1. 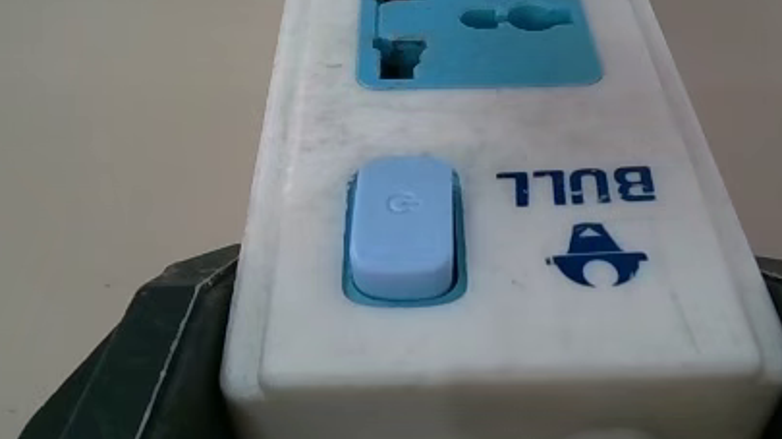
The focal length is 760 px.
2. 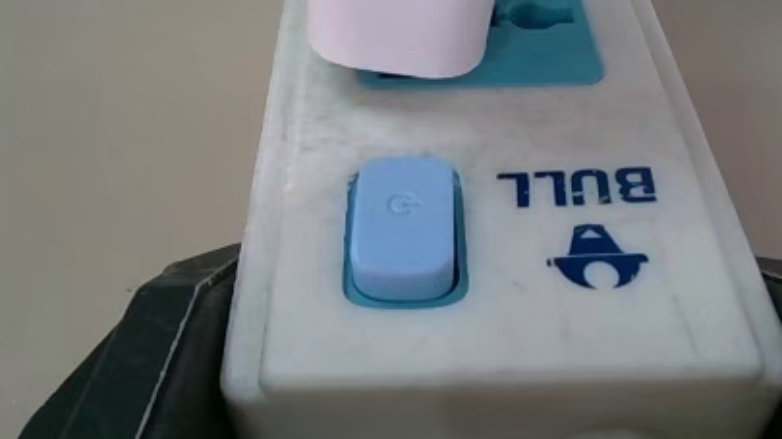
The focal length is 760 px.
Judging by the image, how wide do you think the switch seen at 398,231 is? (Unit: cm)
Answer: 1.1 centimeters
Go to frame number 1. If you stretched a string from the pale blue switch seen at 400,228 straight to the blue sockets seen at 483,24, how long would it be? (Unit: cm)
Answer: 4.5 centimeters
